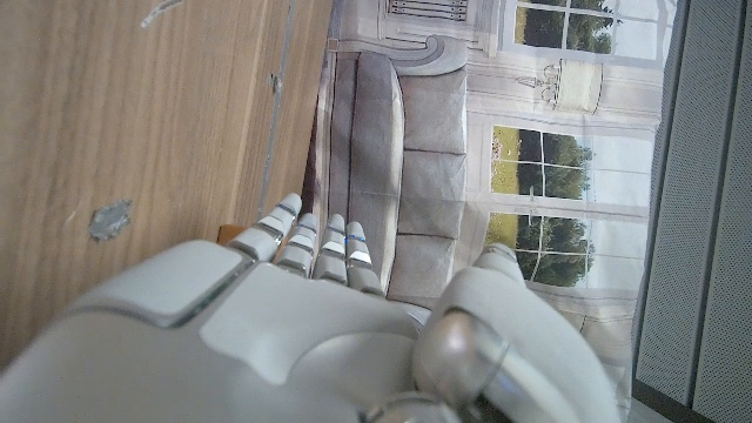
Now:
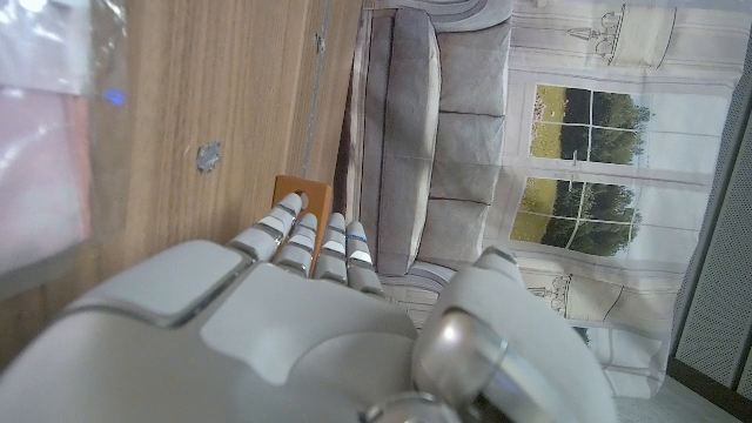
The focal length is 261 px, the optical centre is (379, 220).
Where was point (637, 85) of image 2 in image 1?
[579, 128]
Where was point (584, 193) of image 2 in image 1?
[543, 226]
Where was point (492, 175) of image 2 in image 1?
[458, 211]
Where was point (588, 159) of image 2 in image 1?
[543, 194]
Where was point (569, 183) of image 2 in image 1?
[528, 218]
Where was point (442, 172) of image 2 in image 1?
[409, 207]
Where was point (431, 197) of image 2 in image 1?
[400, 233]
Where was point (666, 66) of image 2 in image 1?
[600, 112]
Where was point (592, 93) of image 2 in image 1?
[542, 134]
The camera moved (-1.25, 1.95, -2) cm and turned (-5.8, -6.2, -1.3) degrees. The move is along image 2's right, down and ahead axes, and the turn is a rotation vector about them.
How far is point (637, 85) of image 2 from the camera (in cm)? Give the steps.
Same point in image 1: (579, 128)
Lens distortion: small, but non-square pixels can throw off triangulation
Depth ≈ 58.6 cm
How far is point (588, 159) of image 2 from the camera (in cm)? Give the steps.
Same point in image 1: (543, 194)
Lens distortion: small
Corrected for the turn = (543, 194) rotated by (5.8, 6.2, 1.3) degrees = (589, 168)
Parallax in y = 168 - 159 = 9 px, too small to triangulate
Depth ≈ 58.7 cm
